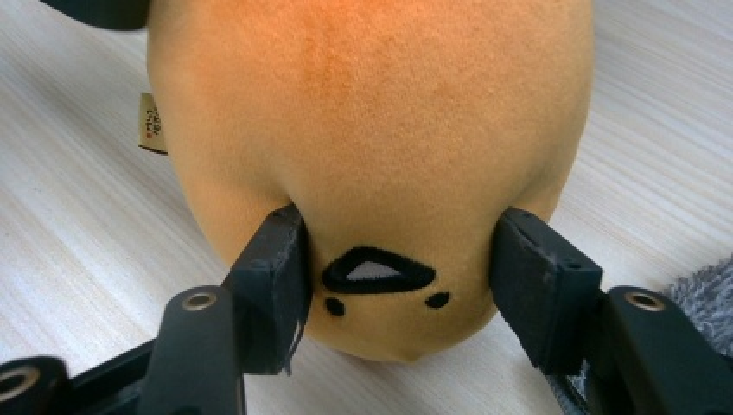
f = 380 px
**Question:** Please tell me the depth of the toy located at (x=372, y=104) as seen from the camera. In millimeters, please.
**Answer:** approx. 73 millimeters

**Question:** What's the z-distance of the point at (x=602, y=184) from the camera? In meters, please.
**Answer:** approx. 0.190 meters

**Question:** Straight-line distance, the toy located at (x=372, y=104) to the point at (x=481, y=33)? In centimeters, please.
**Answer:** approx. 2.3 centimeters

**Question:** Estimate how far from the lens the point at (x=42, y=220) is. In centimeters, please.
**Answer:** approx. 15.5 centimeters

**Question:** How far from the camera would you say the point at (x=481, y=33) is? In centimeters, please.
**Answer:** approx. 6.6 centimeters

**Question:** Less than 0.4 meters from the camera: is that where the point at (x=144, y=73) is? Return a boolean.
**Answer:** true

